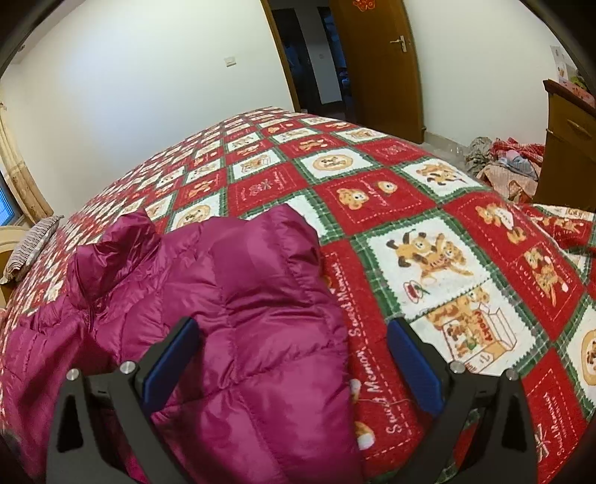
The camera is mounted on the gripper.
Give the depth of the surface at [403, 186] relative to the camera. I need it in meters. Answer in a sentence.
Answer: From the viewpoint of this photo, the surface at [403, 186] is 0.207 meters away.
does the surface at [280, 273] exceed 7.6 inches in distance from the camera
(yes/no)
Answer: no
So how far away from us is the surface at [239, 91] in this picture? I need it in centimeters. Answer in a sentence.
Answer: The z-distance from the camera to the surface at [239, 91] is 154.9 centimeters.
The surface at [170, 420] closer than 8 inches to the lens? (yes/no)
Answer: yes
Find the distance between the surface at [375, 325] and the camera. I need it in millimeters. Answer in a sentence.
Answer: The surface at [375, 325] appears at a camera distance of 119 millimeters.
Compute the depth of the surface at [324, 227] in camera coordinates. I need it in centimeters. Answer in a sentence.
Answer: Along the camera's viewing axis, the surface at [324, 227] is 19.2 centimeters out.
